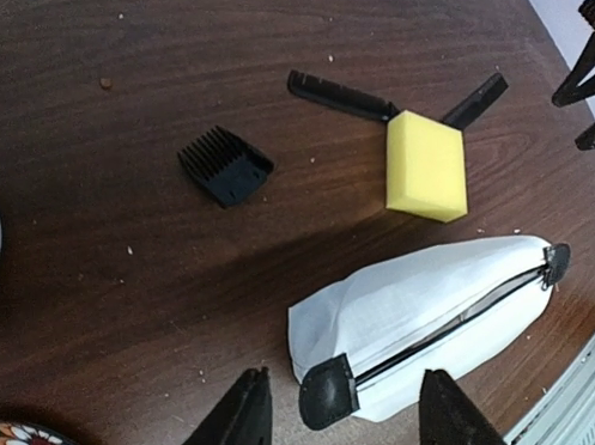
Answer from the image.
**Question:** Suppose a coordinate system puts the comb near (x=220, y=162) at a higher x than the white pouch. Toward which image side, left or right, does x increase?
**Answer:** left

**Question:** After rotating the picture half a turn, is the white pouch on the left or right of the comb?
**Answer:** left

**Question:** If a grayscale depth render shows close things white and distant things black, which would be whiter, the white pouch or the yellow sponge block near (x=425, y=150)?
**Answer:** the white pouch

**Question:** If this image loads line by line from the top down, which of the comb or the white pouch appears on screen first?
**Answer:** the comb

